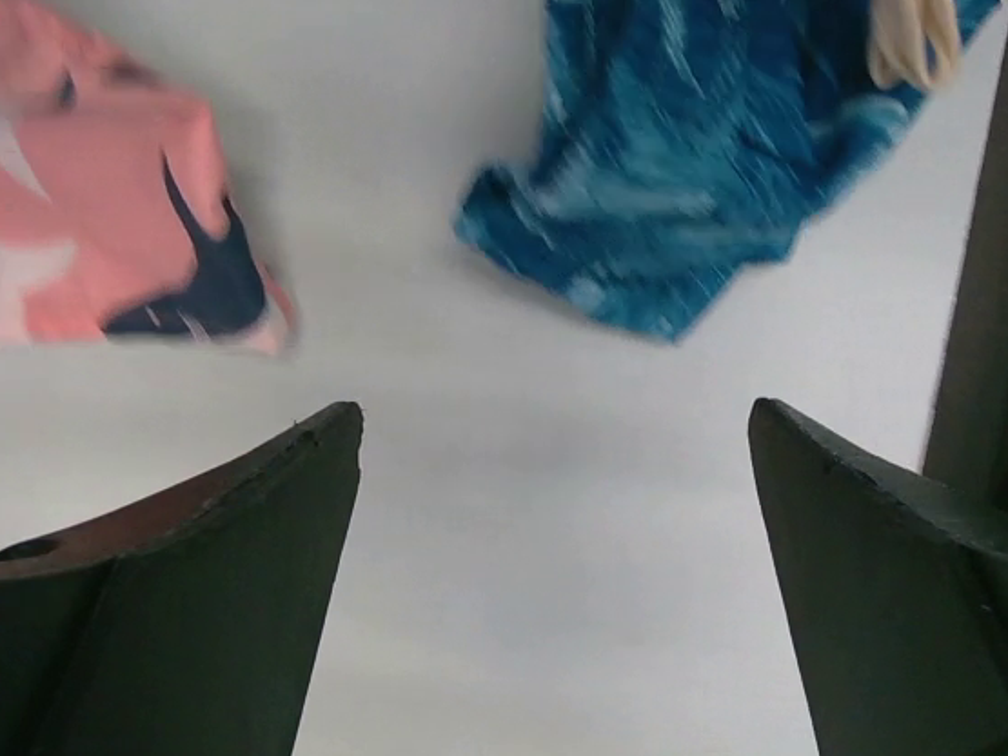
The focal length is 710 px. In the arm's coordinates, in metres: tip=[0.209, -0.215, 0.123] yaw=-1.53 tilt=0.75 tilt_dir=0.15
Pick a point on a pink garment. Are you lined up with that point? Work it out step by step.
Pink garment: at (111, 238)
Going straight down, the gripper lands at: (589, 342)
Offset right in the picture ≈ -0.173 m
Offset up in the picture ≈ 0.039 m
Picture right, in the arm's axes = (cos(yaw), sin(yaw)) = (cos(-1.53), sin(-1.53)) = (0.041, -0.999)
Picture up, in the arm's axes = (-sin(yaw), cos(yaw)) = (0.999, 0.041)
Move = offset right × picture right + offset up × picture up = -0.173 × (0.041, -0.999) + 0.039 × (0.999, 0.041) = (0.032, 0.174) m
New position = tip + move = (0.209, -0.215) + (0.032, 0.174) = (0.241, -0.041) m
Distance to move = √(0.032² + 0.174²) = 0.177 m
Lined up (within 0.02 m)? 0.177 ≥ 0.02, so no
